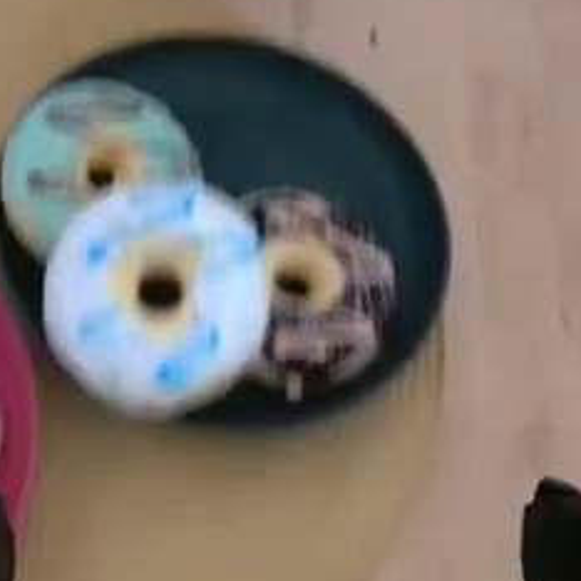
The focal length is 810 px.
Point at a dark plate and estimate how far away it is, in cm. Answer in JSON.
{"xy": [289, 130], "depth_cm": 39.0}
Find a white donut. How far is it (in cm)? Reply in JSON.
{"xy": [155, 284], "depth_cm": 30.7}
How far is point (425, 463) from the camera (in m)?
0.342
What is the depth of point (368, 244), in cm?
34.1
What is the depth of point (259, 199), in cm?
34.5
